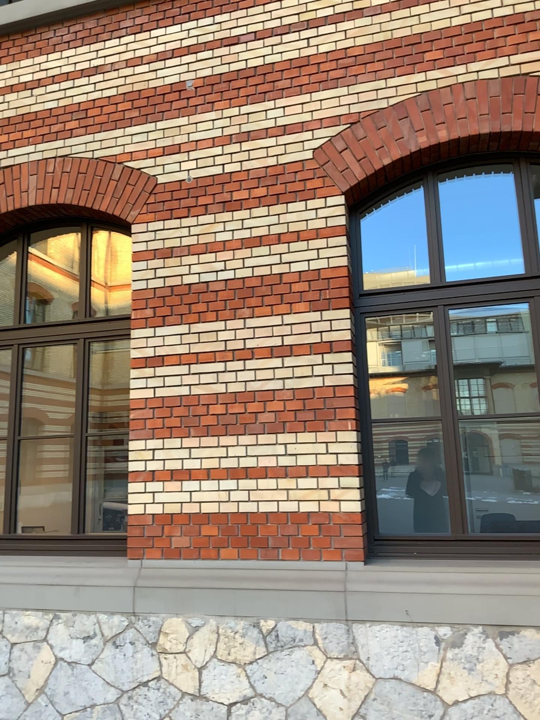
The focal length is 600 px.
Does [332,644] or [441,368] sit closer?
[332,644]

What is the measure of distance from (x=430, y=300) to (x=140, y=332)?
1.99 meters

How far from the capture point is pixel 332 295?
3873 millimetres

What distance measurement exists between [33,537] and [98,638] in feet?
3.42

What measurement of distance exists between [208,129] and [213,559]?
2.99 metres

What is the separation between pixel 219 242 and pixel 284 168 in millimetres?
670

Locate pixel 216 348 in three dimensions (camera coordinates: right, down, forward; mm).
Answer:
(-352, -23, 4020)

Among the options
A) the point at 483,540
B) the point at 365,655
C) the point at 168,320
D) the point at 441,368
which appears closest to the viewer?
the point at 365,655

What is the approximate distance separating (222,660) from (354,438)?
60.7 inches

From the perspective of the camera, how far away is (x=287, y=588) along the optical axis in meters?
3.55

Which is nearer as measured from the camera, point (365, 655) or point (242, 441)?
point (365, 655)

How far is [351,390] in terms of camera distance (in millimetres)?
3764

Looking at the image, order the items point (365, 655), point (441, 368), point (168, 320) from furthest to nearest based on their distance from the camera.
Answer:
point (168, 320), point (441, 368), point (365, 655)

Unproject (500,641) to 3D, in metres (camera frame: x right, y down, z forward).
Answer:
(1.24, 1.54, 3.19)

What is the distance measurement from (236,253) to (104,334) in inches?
49.9

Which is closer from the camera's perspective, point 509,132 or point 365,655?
point 365,655

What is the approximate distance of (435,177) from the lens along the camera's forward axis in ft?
13.4

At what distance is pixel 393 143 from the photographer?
12.9 feet

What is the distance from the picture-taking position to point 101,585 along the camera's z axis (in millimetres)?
3857

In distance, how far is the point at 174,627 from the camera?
3.65 m

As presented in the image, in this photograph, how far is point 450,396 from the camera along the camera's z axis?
12.6 feet

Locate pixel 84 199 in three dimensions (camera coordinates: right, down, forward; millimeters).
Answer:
(-1409, -1166, 4566)

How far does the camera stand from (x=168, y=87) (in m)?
4.54
